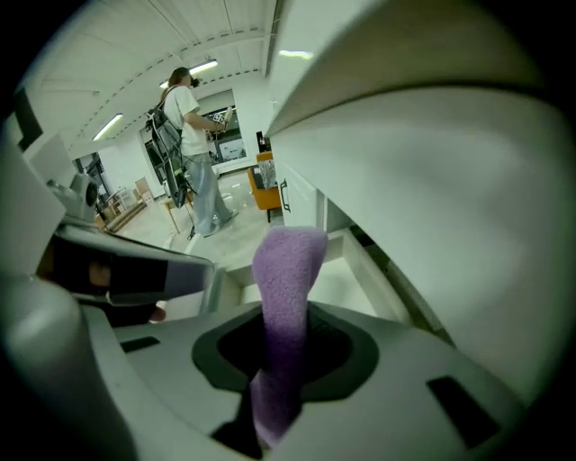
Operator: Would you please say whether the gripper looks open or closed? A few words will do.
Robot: Closed on a soft item.
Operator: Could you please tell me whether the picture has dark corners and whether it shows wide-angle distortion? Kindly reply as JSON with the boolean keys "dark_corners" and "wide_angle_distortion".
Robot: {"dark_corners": true, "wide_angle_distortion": true}
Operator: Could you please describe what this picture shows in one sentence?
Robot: A gripper holds a fuzzy purple item over an open white drawer, while a person wearing a backpack stands in the background of a bright white room.
Operator: How far off is the surface at (357, 250) from whoever took this picture? (in metres)
Robot: 0.177
Operator: Give me the depth of the surface at (241, 244). (in metres)
Robot: 1.125
